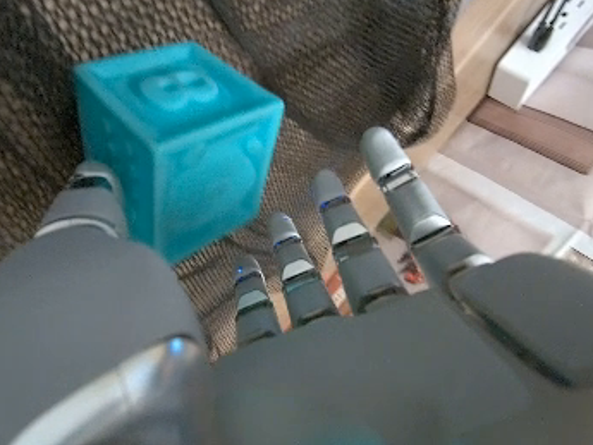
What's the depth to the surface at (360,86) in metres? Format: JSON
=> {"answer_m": 0.250}
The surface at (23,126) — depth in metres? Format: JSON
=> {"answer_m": 0.120}
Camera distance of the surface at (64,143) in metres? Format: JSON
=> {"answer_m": 0.135}
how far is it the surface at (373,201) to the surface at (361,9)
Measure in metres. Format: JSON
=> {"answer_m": 0.311}
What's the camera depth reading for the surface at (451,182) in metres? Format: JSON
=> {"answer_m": 0.571}
